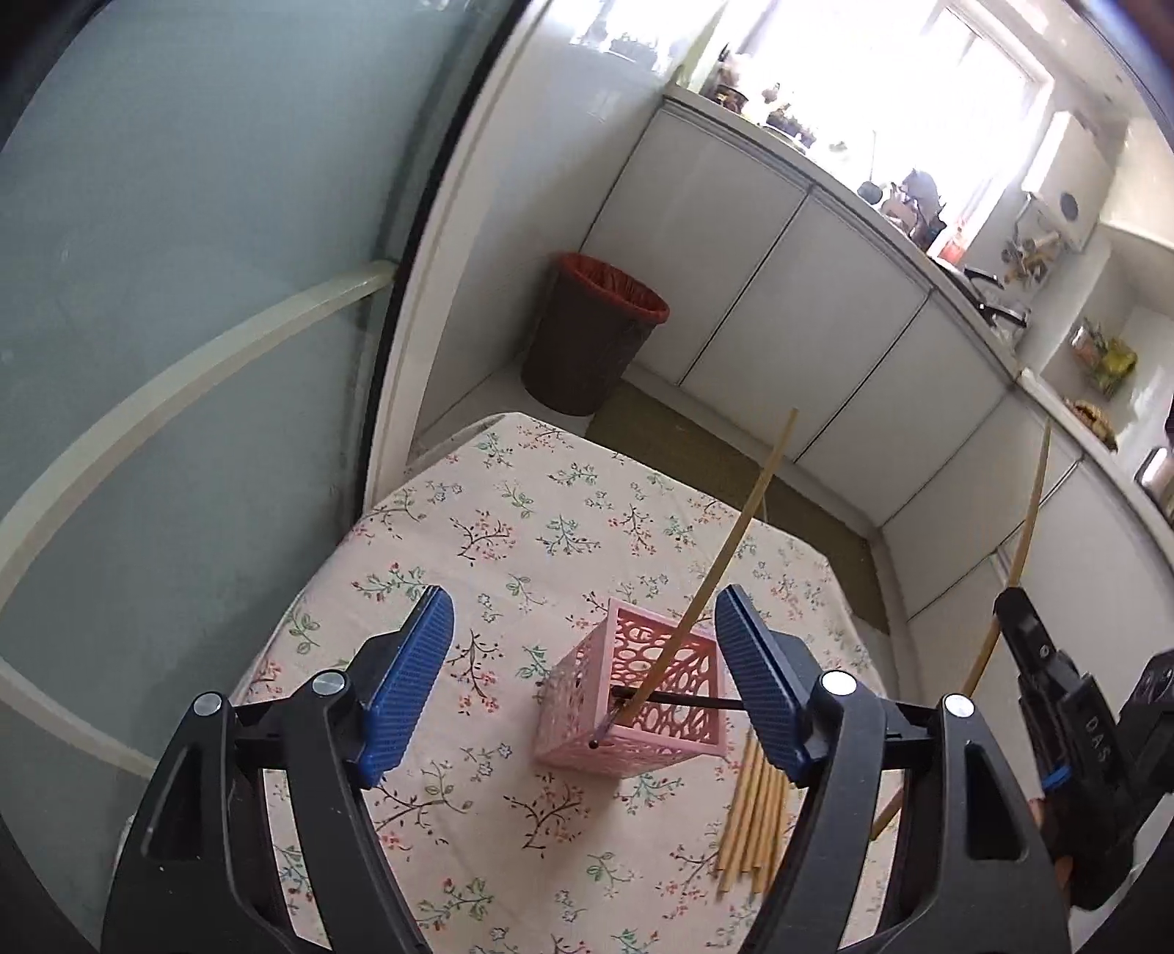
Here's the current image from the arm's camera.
The brown bin at x=596, y=319 is how far from the pink perforated basket at x=605, y=650?
about 74.2cm

